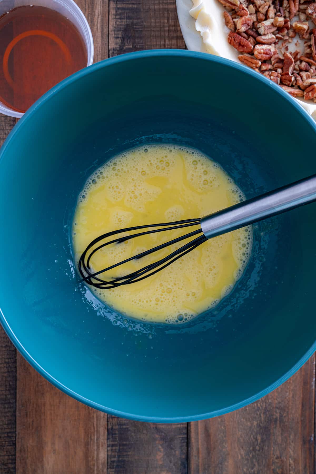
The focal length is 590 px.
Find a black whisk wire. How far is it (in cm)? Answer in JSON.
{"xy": [146, 268], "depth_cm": 43.9}
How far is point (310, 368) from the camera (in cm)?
44.9
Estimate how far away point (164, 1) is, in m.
0.434
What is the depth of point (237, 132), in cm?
43.0
